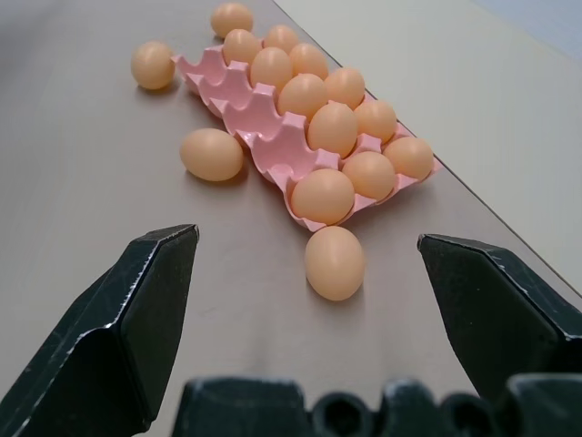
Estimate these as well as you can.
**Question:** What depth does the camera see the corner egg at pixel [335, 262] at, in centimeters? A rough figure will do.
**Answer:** 21 centimeters

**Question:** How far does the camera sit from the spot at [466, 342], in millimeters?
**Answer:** 80 millimeters

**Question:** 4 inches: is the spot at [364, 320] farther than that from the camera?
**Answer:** yep

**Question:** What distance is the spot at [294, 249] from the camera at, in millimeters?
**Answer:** 249 millimeters

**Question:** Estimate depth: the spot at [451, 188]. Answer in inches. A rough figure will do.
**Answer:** 12 inches

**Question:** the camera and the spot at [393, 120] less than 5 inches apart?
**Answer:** nope

